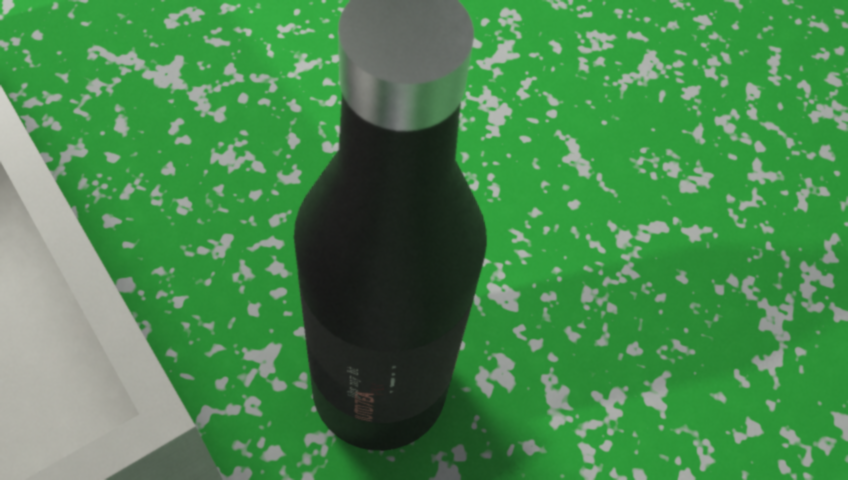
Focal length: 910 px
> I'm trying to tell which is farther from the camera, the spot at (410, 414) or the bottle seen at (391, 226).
the spot at (410, 414)
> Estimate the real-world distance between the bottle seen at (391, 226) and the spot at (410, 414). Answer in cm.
around 13.0 centimeters
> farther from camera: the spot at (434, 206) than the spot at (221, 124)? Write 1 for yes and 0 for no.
0
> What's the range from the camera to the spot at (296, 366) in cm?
around 40.4 centimeters
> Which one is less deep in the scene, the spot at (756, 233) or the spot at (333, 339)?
the spot at (333, 339)
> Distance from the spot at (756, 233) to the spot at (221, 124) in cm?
around 27.5 centimeters
